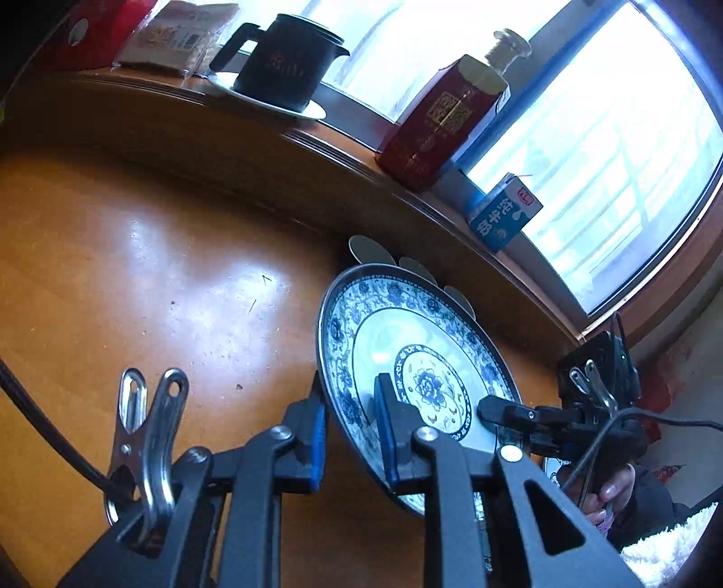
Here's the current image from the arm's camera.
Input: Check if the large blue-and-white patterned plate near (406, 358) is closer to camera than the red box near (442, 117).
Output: yes
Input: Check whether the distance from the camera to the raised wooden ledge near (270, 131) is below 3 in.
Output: no
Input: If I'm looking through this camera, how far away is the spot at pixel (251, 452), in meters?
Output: roughly 0.068 m
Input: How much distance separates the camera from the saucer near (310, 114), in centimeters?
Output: roughly 22.1 cm
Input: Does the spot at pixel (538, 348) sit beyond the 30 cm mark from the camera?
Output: yes
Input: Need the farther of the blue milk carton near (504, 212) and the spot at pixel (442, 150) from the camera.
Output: the blue milk carton near (504, 212)
